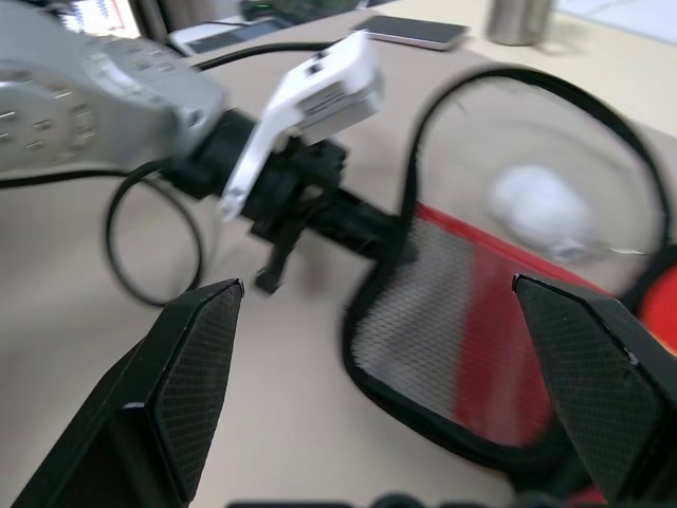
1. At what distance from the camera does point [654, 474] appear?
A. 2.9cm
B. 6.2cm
B
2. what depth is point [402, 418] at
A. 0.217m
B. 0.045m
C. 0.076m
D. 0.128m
A
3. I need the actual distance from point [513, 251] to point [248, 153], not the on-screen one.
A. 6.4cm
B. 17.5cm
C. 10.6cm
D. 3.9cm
B
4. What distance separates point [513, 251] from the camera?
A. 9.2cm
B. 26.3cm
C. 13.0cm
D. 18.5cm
B
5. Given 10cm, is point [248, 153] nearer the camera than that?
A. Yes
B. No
B
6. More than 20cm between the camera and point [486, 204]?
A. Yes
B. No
A
